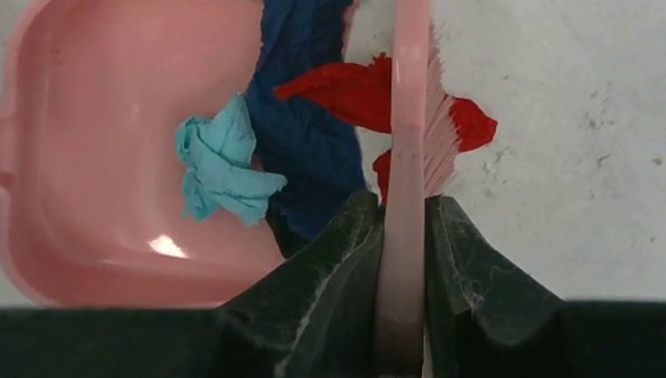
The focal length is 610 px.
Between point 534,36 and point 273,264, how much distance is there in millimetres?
161

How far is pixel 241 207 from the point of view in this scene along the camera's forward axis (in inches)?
10.31

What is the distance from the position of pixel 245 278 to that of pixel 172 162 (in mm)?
64

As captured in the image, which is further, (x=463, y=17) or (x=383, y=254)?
(x=463, y=17)

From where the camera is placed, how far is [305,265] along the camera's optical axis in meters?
0.097

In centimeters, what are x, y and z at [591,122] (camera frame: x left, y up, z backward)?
(-12.5, 3.2, -27.7)

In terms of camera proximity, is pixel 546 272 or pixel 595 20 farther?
pixel 546 272

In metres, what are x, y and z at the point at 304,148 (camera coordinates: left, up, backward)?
(0.011, 0.017, -0.252)

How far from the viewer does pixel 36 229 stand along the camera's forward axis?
26.0 cm

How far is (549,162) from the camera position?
28.4 centimetres

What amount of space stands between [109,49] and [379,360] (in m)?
0.200

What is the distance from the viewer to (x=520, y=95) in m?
0.273

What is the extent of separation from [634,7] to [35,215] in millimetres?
272

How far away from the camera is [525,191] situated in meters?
0.290

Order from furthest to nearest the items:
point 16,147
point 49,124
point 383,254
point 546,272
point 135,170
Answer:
point 546,272, point 135,170, point 49,124, point 16,147, point 383,254

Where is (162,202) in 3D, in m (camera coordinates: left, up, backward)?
(0.075, -0.005, -0.284)

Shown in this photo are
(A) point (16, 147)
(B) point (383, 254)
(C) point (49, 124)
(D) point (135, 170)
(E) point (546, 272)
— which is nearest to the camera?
(B) point (383, 254)

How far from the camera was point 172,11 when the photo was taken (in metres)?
0.254

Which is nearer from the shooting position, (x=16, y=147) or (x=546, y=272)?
(x=16, y=147)

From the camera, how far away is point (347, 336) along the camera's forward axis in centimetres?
7.0

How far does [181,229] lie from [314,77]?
0.101 m

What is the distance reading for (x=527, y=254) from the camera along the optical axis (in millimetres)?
301
